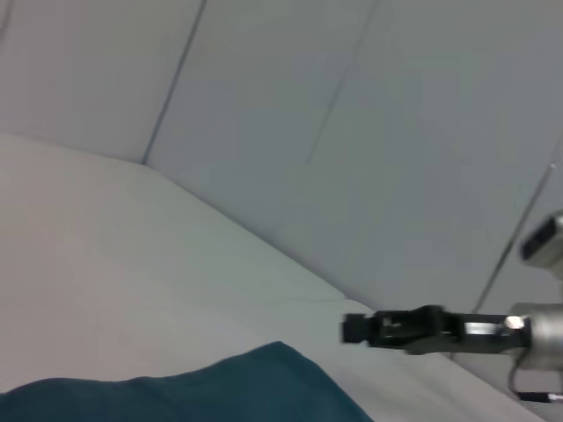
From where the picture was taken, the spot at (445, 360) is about 810 mm away.
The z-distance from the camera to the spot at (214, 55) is 1147 mm.
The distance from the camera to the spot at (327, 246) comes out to 969 mm.
